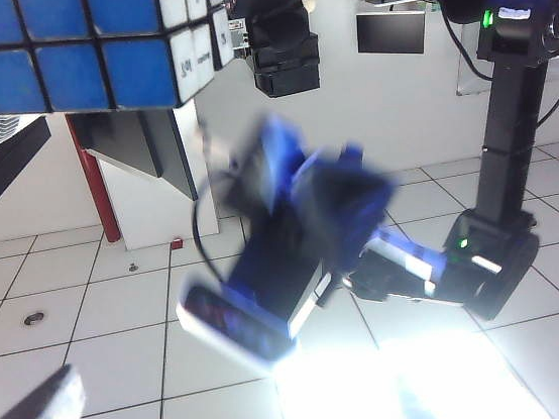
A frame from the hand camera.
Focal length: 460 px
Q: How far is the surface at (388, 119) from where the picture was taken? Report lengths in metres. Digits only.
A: 3.3
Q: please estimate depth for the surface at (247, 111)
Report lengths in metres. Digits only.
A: 3.1
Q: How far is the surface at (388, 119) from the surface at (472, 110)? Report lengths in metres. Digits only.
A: 0.7
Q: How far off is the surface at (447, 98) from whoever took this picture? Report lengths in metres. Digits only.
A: 3.3
